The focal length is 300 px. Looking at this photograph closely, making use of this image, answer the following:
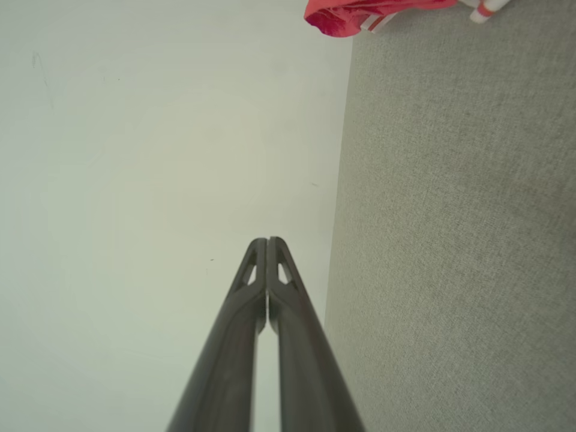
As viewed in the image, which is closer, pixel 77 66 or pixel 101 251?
pixel 77 66

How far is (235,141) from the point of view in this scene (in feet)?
1.452

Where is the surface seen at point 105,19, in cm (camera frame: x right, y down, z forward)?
(-23.3, -25.1, 37.8)

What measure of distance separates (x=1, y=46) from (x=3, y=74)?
0.108 ft

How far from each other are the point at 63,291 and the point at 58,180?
0.609 feet

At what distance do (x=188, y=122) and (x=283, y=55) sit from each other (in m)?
0.164

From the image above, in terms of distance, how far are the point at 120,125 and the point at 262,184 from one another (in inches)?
8.42

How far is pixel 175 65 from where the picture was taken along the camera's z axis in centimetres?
40.4

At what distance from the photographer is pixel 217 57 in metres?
0.412

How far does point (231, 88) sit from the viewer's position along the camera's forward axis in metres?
0.424

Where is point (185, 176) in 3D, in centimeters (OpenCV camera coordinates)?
(-15.2, -5.9, 43.8)

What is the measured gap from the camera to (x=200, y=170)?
44.1 cm

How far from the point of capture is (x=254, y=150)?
454 mm

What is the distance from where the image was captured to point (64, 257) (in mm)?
444

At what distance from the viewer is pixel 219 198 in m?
0.459

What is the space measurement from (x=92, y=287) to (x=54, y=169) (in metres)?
0.191

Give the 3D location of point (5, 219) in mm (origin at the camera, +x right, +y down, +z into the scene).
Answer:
(-424, 5, 418)

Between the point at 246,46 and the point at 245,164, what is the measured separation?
0.158 meters

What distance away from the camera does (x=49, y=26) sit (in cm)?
36.4
